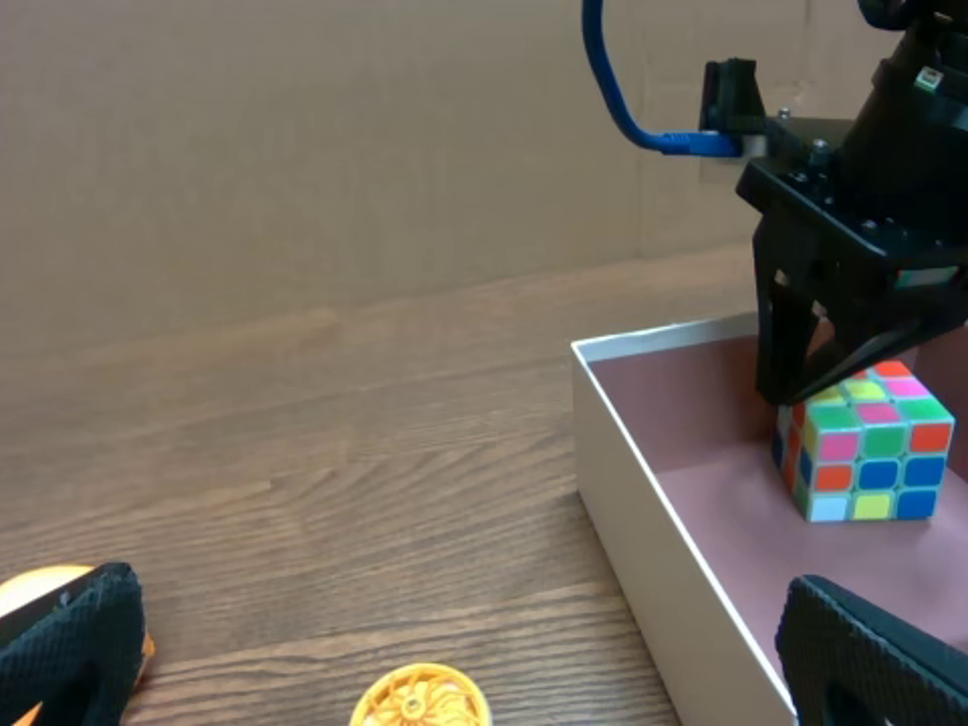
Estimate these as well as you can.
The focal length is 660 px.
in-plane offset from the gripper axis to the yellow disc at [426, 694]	1.4 cm to the left, then 14.1 cm down
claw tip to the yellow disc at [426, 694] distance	16.8 cm
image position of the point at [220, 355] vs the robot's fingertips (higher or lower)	higher
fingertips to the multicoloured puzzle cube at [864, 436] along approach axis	17.4 cm
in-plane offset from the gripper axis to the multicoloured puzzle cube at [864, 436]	17.6 cm to the right, then 8.2 cm down
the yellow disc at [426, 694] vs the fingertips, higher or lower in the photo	lower
